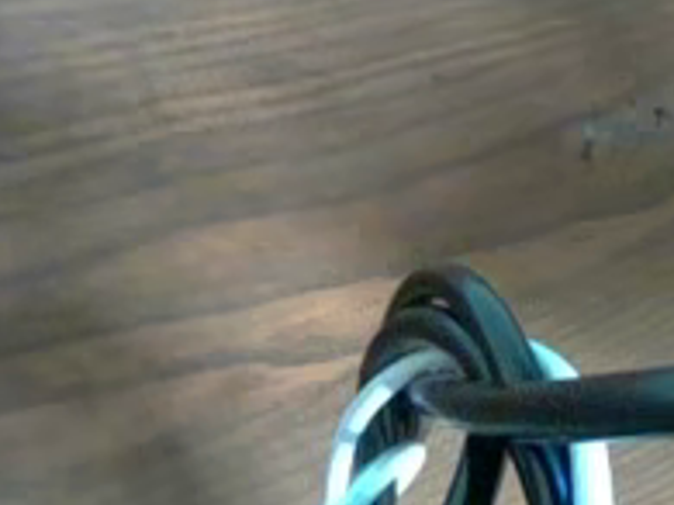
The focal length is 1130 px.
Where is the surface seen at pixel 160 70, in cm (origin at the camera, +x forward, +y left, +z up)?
(33.9, 4.7, 5.1)

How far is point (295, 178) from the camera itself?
0.34 meters

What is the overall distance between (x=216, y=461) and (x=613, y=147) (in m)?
0.18

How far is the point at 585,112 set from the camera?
0.39 m

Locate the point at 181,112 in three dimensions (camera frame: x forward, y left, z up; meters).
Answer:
(0.336, 0.041, 0.039)

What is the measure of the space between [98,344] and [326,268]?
0.216 ft

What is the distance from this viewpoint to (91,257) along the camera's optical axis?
312mm

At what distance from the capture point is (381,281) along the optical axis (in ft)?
1.10

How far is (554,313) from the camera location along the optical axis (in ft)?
1.15

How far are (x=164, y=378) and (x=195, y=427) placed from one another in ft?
0.05

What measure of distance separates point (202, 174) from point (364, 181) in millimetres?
48

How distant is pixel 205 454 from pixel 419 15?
6.38 inches

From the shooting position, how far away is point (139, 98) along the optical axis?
33.4cm

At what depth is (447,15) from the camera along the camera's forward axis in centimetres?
38.1

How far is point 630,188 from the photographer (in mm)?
380

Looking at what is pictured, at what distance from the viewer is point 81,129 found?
0.33 metres

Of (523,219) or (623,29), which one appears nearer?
(523,219)

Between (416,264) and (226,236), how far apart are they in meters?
0.06

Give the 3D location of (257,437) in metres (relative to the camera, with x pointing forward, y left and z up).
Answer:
(0.308, 0.020, -0.049)
